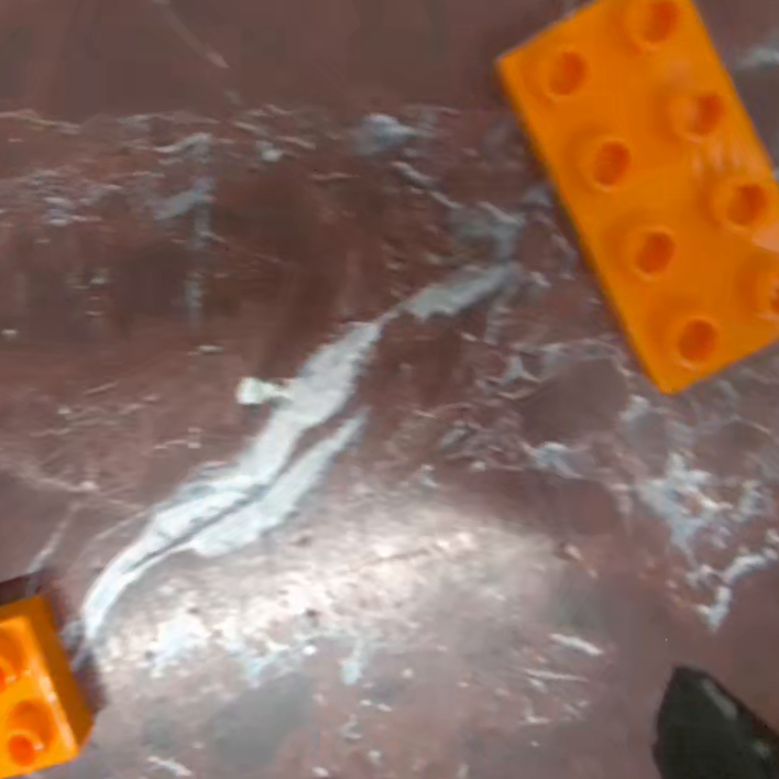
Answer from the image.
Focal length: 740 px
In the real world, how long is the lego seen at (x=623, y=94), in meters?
Best guess, 0.063 meters.
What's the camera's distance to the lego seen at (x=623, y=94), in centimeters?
It's 12.8 centimeters away.
